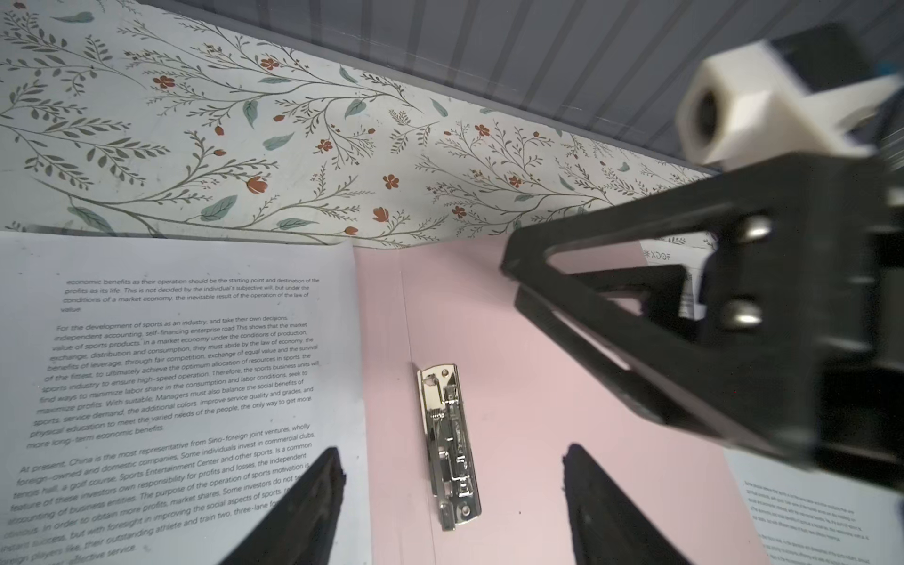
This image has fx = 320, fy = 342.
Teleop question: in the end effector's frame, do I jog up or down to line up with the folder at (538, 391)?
down
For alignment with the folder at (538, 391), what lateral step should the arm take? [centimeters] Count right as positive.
7.7
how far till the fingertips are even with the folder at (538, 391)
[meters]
0.143
